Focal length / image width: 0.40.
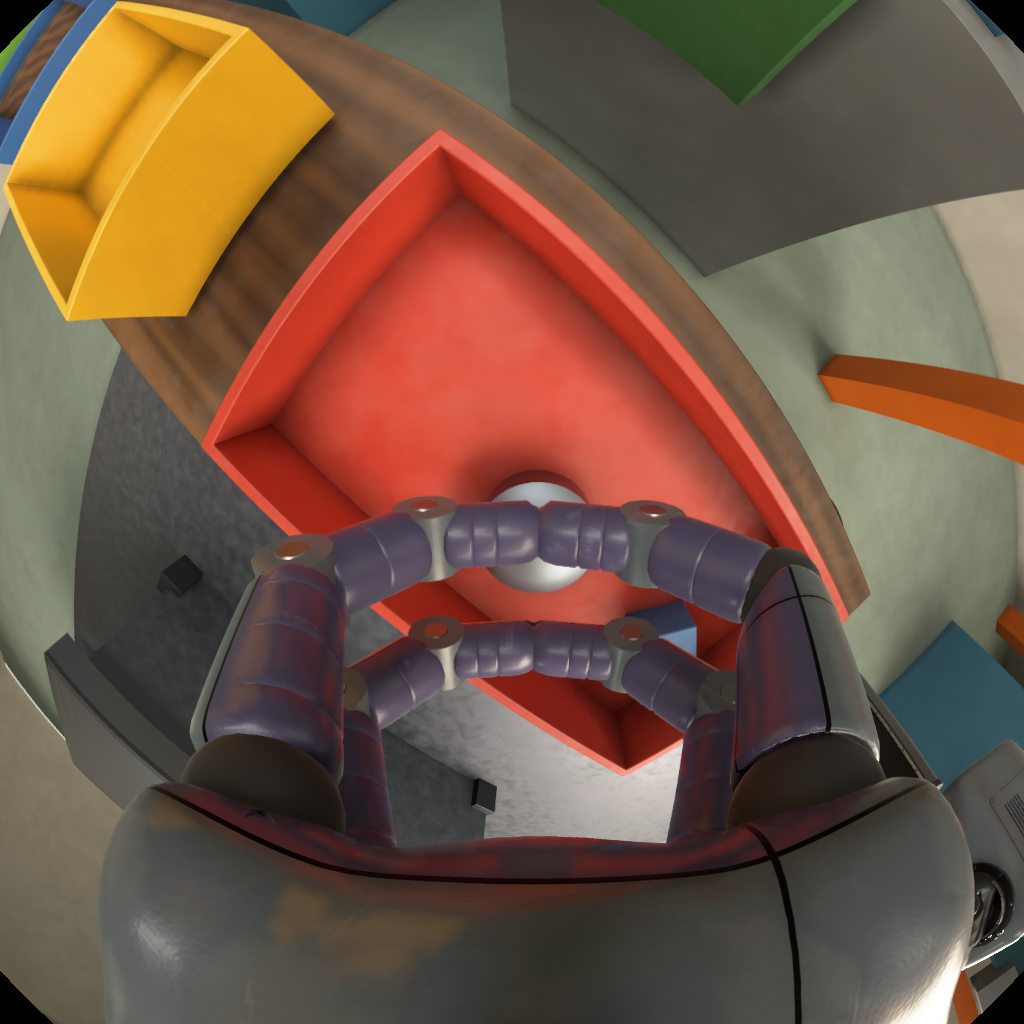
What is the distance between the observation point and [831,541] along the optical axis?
1.268 ft

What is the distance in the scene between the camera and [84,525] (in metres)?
1.359

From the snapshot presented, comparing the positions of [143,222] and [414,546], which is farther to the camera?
[143,222]

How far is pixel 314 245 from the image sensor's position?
0.988 ft

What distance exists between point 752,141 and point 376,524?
81.0 centimetres

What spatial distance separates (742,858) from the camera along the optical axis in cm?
2.4

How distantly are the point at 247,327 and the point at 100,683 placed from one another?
125.8 cm

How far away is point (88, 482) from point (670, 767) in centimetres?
322.4

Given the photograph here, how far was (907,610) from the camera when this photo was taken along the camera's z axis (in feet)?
4.585

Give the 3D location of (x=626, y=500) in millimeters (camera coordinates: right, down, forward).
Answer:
(98, -10, 344)

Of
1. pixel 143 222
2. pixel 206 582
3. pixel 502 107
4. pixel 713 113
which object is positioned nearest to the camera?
pixel 143 222

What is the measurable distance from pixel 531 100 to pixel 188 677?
6.981ft

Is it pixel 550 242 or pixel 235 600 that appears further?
pixel 235 600

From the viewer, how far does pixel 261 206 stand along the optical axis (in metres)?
0.282

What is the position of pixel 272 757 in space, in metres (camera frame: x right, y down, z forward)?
(-0.028, 0.029, 0.037)

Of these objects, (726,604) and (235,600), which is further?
(235,600)

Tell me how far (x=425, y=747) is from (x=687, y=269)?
2121 mm

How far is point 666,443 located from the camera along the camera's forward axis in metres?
0.324

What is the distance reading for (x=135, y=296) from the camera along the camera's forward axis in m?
0.224

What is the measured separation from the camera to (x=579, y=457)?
0.332 m

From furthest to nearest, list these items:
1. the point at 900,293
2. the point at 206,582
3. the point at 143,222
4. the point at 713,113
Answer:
the point at 206,582
the point at 900,293
the point at 713,113
the point at 143,222

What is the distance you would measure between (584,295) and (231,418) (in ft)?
0.901

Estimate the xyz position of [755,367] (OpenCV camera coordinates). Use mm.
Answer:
(758, -450, 1083)
